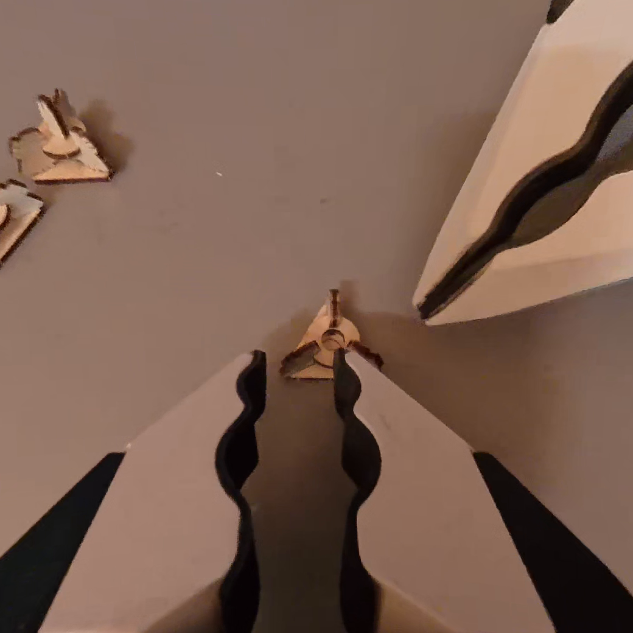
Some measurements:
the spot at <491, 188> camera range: 119 mm
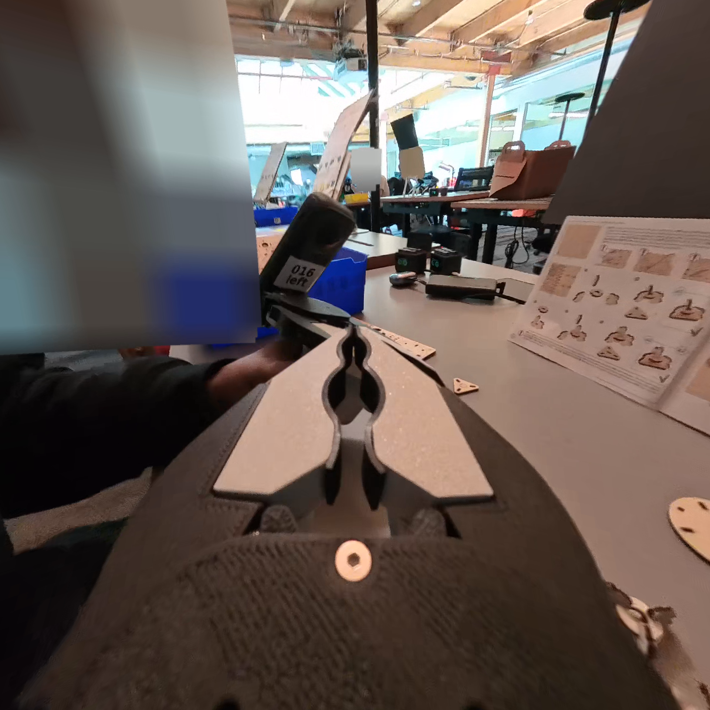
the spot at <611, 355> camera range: 321 mm
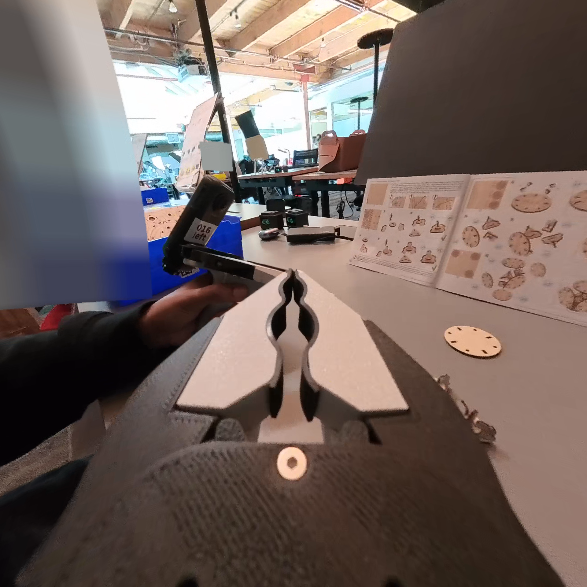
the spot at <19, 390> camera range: 253 mm
